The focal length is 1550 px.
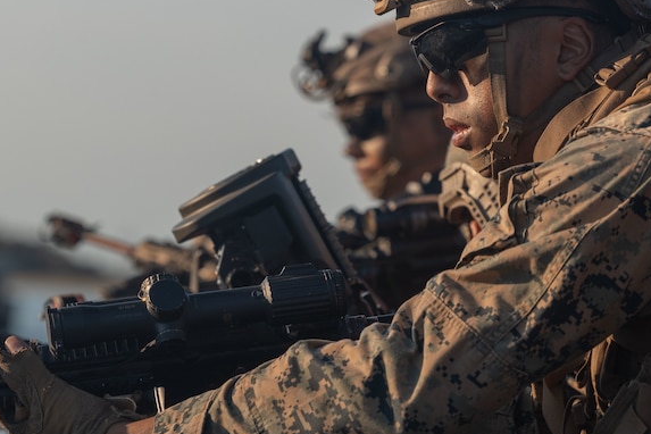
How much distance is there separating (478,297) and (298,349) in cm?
47

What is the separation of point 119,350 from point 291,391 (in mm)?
710

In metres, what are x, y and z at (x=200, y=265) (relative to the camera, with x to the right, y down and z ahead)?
(-0.58, 0.22, 7.14)

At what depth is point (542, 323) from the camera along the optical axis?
3.57m

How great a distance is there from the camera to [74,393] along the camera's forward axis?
407cm

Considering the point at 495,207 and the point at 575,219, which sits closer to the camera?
the point at 575,219

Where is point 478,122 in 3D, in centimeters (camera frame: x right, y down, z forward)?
(42, -26, 430)

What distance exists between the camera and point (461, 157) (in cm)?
660

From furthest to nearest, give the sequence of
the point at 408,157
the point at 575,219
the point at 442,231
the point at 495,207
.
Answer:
the point at 408,157 → the point at 442,231 → the point at 495,207 → the point at 575,219

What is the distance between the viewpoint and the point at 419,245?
315 inches

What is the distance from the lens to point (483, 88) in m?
4.26

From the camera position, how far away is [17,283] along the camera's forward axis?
238 ft

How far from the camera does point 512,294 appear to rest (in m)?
3.60

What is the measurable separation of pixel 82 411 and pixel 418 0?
57.2 inches

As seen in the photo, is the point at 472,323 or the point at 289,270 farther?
the point at 289,270

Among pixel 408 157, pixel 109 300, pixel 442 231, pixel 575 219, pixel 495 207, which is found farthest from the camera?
pixel 408 157

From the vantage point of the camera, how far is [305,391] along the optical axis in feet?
12.2

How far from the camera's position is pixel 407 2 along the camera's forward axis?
435 cm

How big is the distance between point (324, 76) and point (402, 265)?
2.68 metres

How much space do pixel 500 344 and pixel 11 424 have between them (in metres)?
1.36

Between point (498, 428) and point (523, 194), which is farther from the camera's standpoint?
point (498, 428)

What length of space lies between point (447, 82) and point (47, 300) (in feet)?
5.18

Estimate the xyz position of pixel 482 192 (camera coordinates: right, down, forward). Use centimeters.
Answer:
(65, -10, 654)
